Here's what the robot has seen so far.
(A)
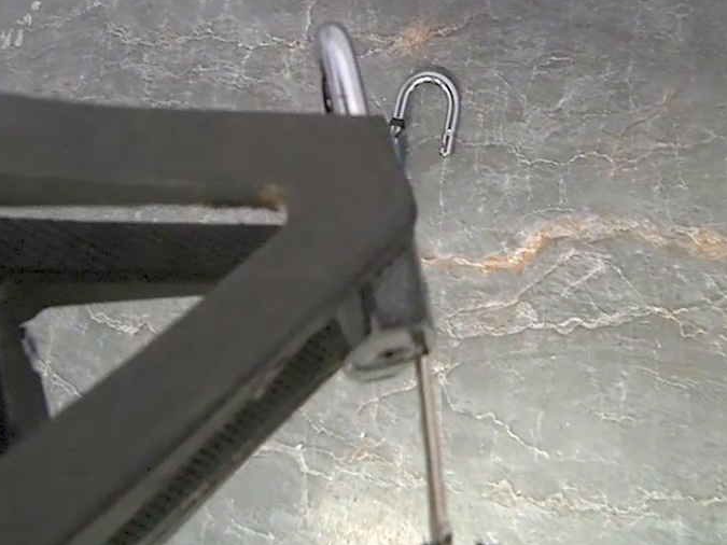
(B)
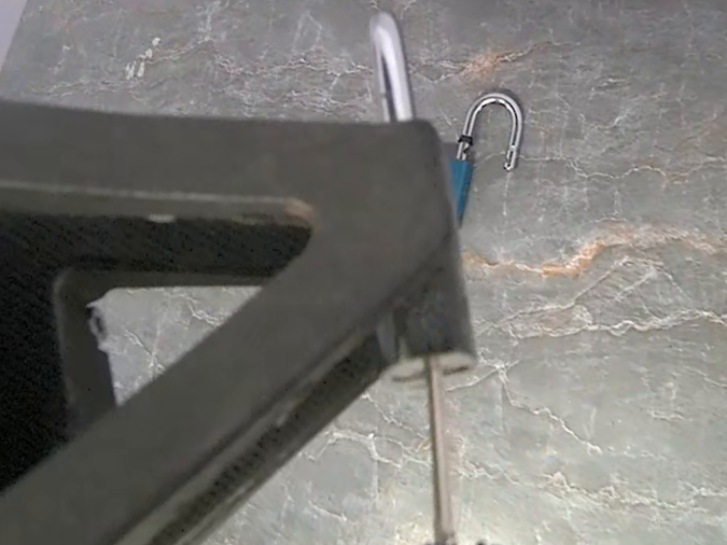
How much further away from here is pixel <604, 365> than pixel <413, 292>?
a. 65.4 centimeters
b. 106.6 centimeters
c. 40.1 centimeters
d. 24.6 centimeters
d.
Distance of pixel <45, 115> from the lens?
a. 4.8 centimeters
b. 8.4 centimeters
b.
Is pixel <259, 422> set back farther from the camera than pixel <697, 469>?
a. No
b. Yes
a.
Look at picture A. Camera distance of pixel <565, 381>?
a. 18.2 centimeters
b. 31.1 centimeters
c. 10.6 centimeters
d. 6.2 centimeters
b.
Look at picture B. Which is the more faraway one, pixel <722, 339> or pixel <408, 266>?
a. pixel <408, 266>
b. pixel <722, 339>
b.
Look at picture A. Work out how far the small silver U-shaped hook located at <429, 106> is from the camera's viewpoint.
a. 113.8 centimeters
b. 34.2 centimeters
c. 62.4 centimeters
b.
